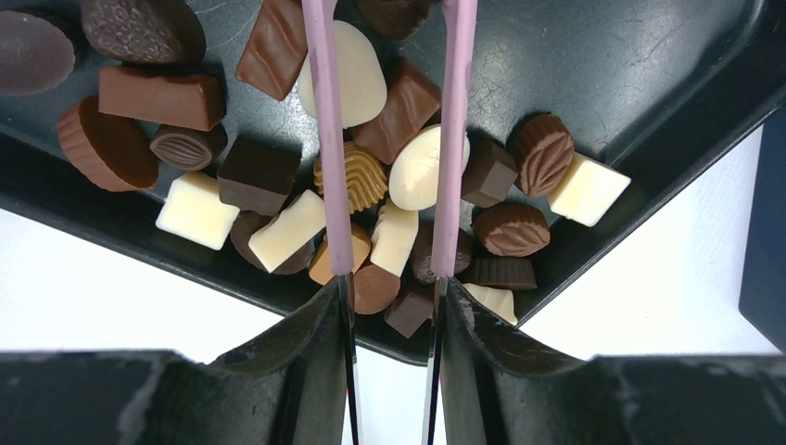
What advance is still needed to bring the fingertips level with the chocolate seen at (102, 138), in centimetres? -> 3.4 centimetres
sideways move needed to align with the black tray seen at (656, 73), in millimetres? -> Right by 109 millimetres
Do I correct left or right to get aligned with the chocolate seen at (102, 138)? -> Left
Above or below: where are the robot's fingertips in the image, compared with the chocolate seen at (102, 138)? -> Below
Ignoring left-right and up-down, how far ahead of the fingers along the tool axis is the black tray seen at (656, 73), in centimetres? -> 7.1 centimetres
